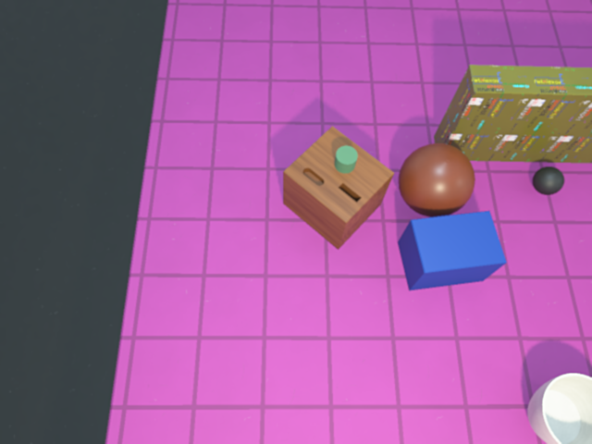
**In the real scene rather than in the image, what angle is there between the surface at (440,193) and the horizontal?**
50 degrees

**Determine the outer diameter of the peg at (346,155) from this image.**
1.8 centimetres

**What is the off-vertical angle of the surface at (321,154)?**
90 degrees

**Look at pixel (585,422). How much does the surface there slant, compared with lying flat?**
72 degrees

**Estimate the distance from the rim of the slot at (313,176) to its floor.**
0.7 centimetres

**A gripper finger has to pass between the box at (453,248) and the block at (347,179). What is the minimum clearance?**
3.5 centimetres

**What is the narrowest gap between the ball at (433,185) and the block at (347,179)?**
1.2 centimetres

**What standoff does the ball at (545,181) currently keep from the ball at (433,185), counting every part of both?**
7.0 centimetres

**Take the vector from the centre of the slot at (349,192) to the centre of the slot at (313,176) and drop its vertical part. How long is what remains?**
3.3 centimetres

